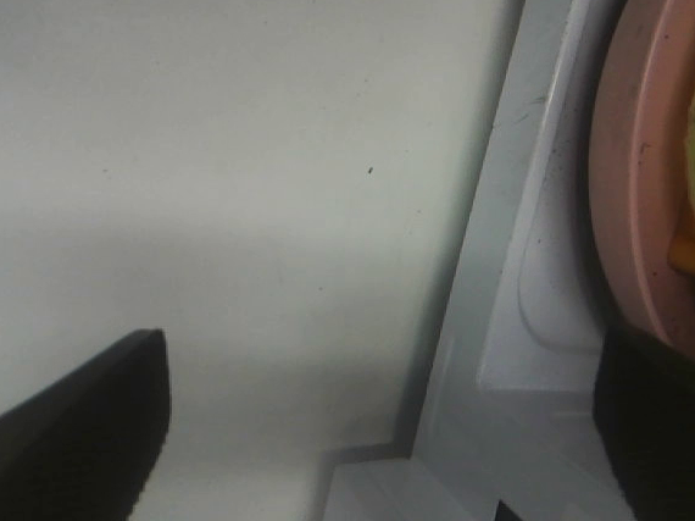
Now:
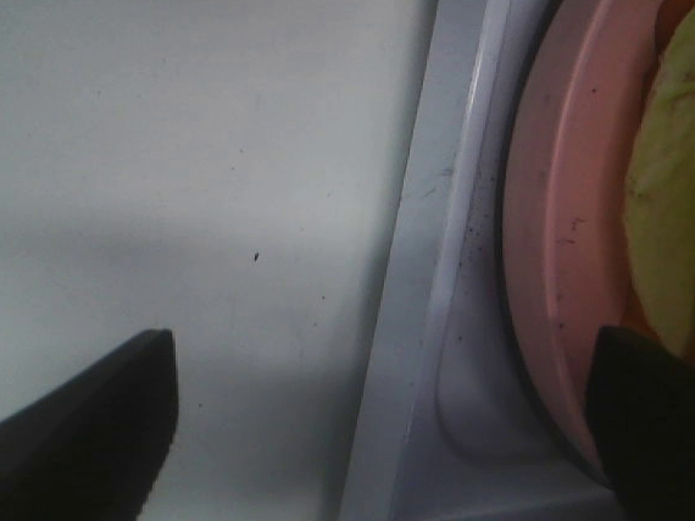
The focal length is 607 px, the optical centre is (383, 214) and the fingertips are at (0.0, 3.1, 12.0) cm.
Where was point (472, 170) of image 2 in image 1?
[562, 99]
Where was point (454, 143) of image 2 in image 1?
[547, 76]
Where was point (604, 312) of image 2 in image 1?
[660, 228]
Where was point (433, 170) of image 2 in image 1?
[526, 100]
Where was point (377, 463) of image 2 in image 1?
[467, 341]
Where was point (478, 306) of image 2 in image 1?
[556, 217]
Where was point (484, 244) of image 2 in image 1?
[565, 164]
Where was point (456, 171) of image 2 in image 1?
[549, 99]
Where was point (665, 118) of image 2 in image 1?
out of view
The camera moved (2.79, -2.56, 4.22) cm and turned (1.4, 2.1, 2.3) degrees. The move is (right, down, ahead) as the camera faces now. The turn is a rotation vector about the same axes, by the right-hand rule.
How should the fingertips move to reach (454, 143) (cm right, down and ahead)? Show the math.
In image 1: (547, 76)
Lens distortion: small
Without the rotation = (547, 76) rotated by (-1.4, -2.1, -2.3) degrees = (517, 87)
Parallax in x = 517 - 454 = 63 px
Pixels from centre = 517 - 383 = 134 px
Depth = (focal length * move right - pixels from centre * move ahead) / parallax = (607 * 2.79 - 134 * 4.22) / 63 = (1693.53 - 565.48) / 63 = 1128.05 / 63 = 17.9 cm
Right of the camera = (x - centre x) * depth / focal length = (454 - 383) * 17.9 / 607 = 2.1 cm
Down from the camera = (y - centre y) * depth / focal length = (143 - 214) * 17.9 / 607 = -2.1 cm
Offset = (right, down, depth) - fingertips = (2.1, -2.1, 17.9) - (0.0, 3.1, 12.0) = (2.1, -5.2, 5.9) cm
Would the fingertips close on that exact spot? no
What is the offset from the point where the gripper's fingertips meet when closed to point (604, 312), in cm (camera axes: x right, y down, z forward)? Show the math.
In image 1: (660, 228)
Lens distortion: small
Without the rotation = (660, 228) rotated by (-1.4, -2.1, -2.3) degrees = (634, 232)
Parallax in y = 232 - 312 = -80 px
Pixels from centre = 232 - 214 = 18 px
Depth = (focal length * move down - pixels from centre * move ahead) / parallax = (607 * (-2.56) - 18 * 4.22) / (-80) = (-1553.92 - 75.96) / (-80) = -1629.88 / (-80) = 20.4 cm
Right of the camera = (x - centre x) * depth / focal length = (604 - 383) * 20.4 / 607 = 7.4 cm
Down from the camera = (y - centre y) * depth / focal length = (312 - 214) * 20.4 / 607 = 3.3 cm
Offset = (right, down, depth) - fingertips = (7.4, 3.3, 20.4) - (0.0, 3.1, 12.0) = (7.4, 0.2, 8.4) cm
Would the fingertips close on that exact spot? no
